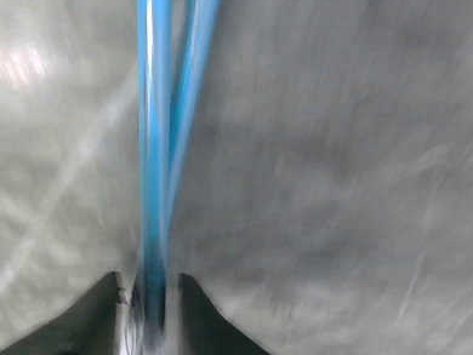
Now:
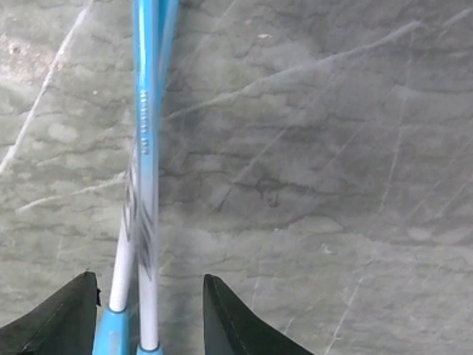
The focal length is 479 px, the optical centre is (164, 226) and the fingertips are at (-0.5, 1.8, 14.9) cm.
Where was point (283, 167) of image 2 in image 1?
[297, 288]
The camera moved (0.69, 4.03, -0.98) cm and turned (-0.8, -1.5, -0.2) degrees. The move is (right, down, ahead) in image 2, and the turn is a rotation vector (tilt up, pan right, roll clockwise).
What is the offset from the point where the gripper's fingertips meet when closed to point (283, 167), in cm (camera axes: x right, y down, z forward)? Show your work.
Same point in image 1: (297, 288)
Lens distortion: small
Corrected for the turn = (297, 288) rotated by (0.8, 1.5, 0.2) degrees = (310, 282)
Disparity in y = 282 - 167 = 115 px
Pixels from centre = 282 - 226 = 56 px
Depth = (focal length * move down - pixels from centre * move ahead) / disparity = (479 * 4.03 - 56 * (-0.98)) / 115 = (1930.37 - (-54.88)) / 115 = 1985.25 / 115 = 17.3 cm
Right of the camera = (x - centre x) * depth / focal length = (283 - 164) * 17.3 / 479 = 4.3 cm
Down from the camera = (y - centre y) * depth / focal length = (167 - 226) * 17.3 / 479 = -2.1 cm
Offset = (right, down, depth) - fingertips = (4.3, -2.1, 17.3) - (-0.5, 1.8, 14.9) = (4.8, -3.9, 2.4) cm
Between the fingers? no
